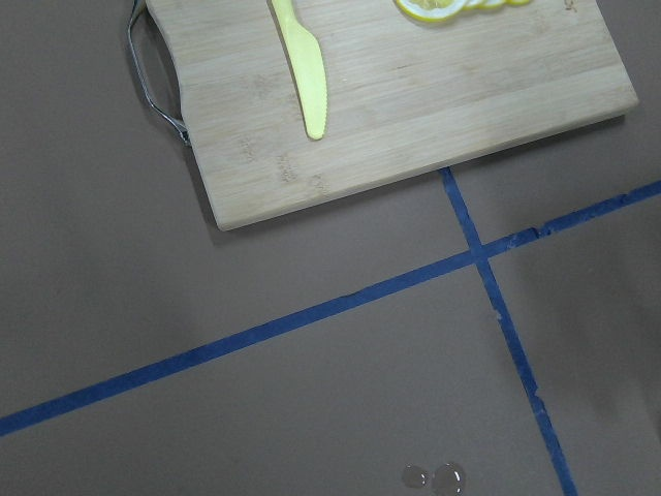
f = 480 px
The distance between the camera and the spot at pixel 85,227 comes out to 297 millimetres.
Looking through the camera, the spot at pixel 138,41 is about 322 millimetres away.
The spot at pixel 114,234 has a depth from the camera of 300 millimetres.
Between the spot at pixel 497,42 and the spot at pixel 190,427, the object deeper in the scene is the spot at pixel 497,42.
From the lens, the spot at pixel 69,421 is about 278 millimetres away.
The photo places the spot at pixel 374,38 at a depth of 330 millimetres.
